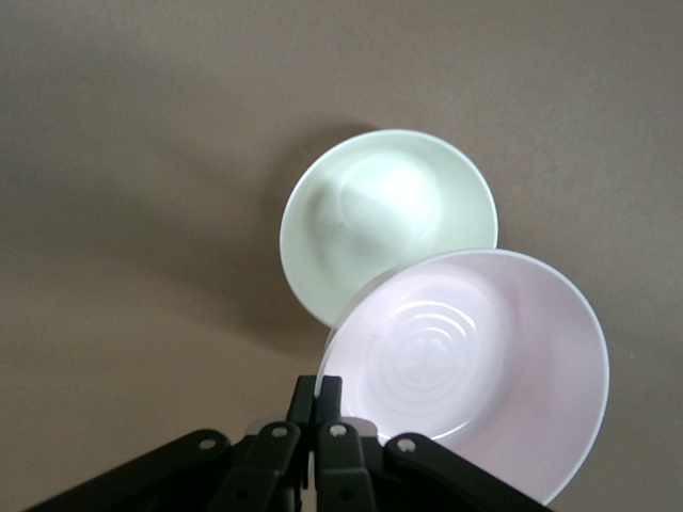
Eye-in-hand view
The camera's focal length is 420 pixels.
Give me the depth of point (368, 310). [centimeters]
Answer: 18.1
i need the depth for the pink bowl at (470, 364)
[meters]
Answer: 0.192
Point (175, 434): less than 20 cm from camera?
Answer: No
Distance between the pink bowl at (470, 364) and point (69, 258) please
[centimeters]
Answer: 24.1
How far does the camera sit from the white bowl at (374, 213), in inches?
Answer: 9.5
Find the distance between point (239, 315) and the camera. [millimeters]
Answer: 271
